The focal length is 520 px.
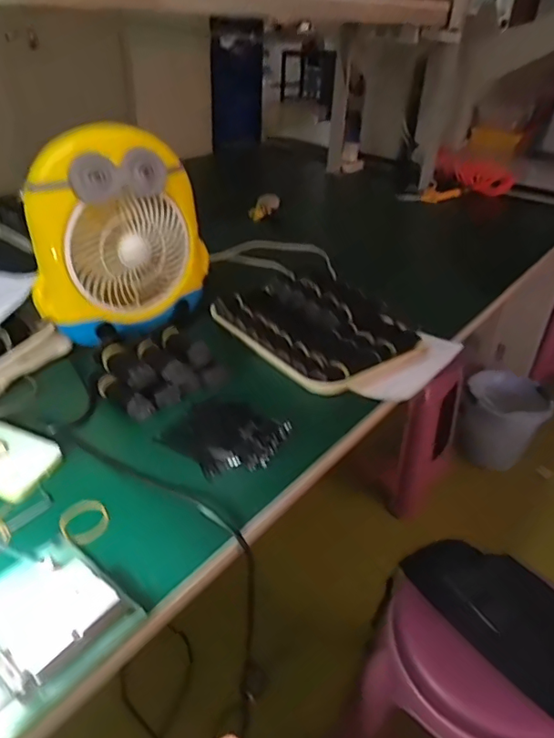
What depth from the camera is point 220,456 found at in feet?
1.905

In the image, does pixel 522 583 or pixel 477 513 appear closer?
pixel 522 583

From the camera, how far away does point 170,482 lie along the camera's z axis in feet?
1.822

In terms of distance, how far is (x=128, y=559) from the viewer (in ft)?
1.578

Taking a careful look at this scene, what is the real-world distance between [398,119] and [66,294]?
51.18 inches

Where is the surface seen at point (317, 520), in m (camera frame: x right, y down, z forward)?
(0.114, 0.426, 1.471)

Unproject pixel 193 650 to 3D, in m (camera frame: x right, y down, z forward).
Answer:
(-0.182, 0.615, 1.148)

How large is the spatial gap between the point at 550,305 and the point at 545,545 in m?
1.054

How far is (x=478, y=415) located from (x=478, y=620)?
96.5cm

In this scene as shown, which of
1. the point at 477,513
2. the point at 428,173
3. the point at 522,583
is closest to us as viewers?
the point at 522,583

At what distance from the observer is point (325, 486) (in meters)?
1.444

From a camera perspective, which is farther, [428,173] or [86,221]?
[428,173]

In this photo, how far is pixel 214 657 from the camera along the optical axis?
1122 mm

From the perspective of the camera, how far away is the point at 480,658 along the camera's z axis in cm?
70.9

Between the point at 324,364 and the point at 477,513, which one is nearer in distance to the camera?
the point at 324,364

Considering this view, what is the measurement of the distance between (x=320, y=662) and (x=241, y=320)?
1.985 feet

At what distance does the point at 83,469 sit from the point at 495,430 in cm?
134.1

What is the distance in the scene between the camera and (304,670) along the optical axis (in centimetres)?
91.8

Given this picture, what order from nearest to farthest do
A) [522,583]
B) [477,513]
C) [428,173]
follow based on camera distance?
1. [522,583]
2. [477,513]
3. [428,173]

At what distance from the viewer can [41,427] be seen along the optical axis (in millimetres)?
621

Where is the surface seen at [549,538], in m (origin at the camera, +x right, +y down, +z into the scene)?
(0.552, 0.344, 1.061)

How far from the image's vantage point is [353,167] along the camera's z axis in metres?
1.723

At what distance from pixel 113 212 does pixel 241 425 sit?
0.340 meters
